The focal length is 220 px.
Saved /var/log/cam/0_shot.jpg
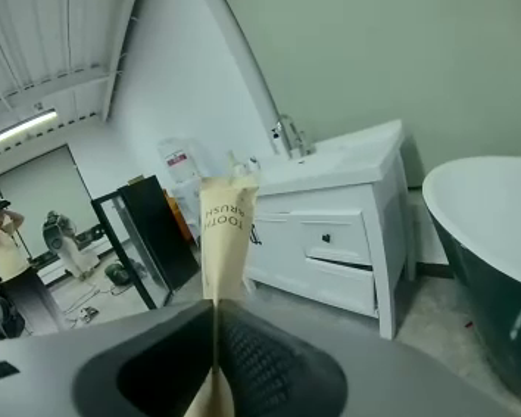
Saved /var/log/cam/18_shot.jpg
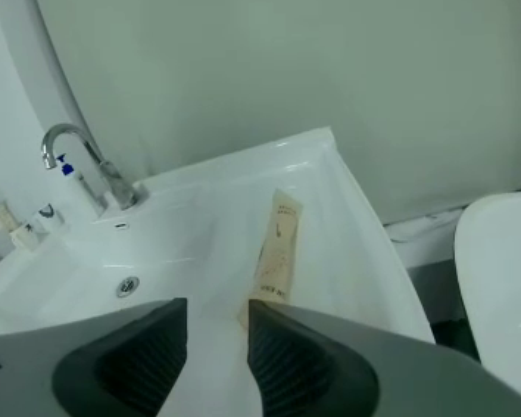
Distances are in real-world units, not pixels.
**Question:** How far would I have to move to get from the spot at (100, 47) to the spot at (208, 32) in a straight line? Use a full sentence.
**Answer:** The direct distance between the spot at (100, 47) and the spot at (208, 32) works out to 0.36 m.

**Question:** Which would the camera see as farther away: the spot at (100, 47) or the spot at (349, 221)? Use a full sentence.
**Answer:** Between the spot at (349, 221) and the spot at (100, 47), the one that lies farther from the camera is the spot at (100, 47).

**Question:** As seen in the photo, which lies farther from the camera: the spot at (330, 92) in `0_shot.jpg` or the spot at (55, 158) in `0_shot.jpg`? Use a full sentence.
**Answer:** Of the spot at (330, 92) in `0_shot.jpg` and the spot at (55, 158) in `0_shot.jpg`, the one farther from the camera is the spot at (55, 158) in `0_shot.jpg`.

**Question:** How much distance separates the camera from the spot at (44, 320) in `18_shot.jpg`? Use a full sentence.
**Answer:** Relative to the camera, the spot at (44, 320) in `18_shot.jpg` sits at a depth of 0.38 m.

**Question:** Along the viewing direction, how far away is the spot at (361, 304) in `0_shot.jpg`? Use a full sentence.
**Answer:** Along the camera's viewing axis, the spot at (361, 304) in `0_shot.jpg` is 0.88 m out.

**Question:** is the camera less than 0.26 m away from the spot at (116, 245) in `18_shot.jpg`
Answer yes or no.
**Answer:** no

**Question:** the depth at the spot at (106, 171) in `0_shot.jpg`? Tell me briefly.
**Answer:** The spot at (106, 171) in `0_shot.jpg` sits 3.94 m from the camera.

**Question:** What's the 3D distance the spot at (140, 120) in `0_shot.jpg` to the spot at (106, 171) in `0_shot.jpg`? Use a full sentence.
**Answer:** Going straight from the spot at (140, 120) in `0_shot.jpg` to the spot at (106, 171) in `0_shot.jpg` covers 2.01 m.

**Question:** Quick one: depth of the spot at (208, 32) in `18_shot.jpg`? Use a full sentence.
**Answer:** In camera coordinates, the spot at (208, 32) in `18_shot.jpg` has a depth of 0.44 m.

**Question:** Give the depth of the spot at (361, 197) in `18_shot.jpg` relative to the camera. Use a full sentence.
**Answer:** The camera is separated from the spot at (361, 197) in `18_shot.jpg` by 0.28 m.

